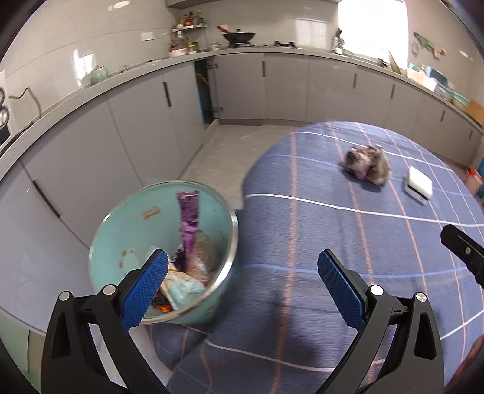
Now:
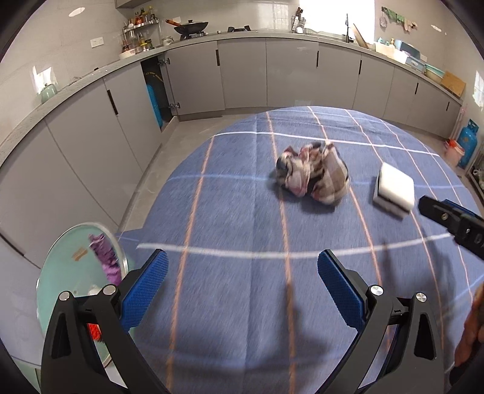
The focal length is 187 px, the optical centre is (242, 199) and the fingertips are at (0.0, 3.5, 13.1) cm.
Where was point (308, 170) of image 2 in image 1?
[367, 161]
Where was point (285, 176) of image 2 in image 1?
[353, 163]
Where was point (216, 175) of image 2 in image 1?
[303, 157]
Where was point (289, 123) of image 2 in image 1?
[346, 133]
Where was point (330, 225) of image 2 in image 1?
[379, 199]
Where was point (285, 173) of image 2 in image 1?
[352, 161]
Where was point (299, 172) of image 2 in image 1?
[362, 161]
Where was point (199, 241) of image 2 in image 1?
[302, 194]
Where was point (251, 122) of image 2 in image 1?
[318, 127]
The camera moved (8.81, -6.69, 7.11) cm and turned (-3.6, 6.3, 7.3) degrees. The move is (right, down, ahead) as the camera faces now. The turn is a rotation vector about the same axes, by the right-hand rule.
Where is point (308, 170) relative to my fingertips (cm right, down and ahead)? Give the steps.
Same point in image 1: (367, 161)
Lens distortion: too large to triangulate
Estimated depth ≈ 17.8 cm
Right of the camera ≈ 6.7 cm
Down from the camera ≈ -2.9 cm
From the fingertips = (right, down, depth) − fingertips = (6.7, -2.9, 17.8) − (0.0, 3.5, 13.1) = (6.7, -6.4, 4.7) cm
Would closing now pinch that exact spot? no
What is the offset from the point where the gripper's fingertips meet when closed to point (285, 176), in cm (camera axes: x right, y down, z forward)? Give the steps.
Same point in image 1: (353, 163)
Lens distortion: too large to triangulate
Estimated depth ≈ 18.9 cm
Right of the camera ≈ 4.5 cm
Down from the camera ≈ -2.4 cm
From the fingertips = (right, down, depth) − fingertips = (4.5, -2.4, 18.9) − (0.0, 3.5, 13.1) = (4.5, -5.9, 5.8) cm
Would closing now pinch that exact spot? no
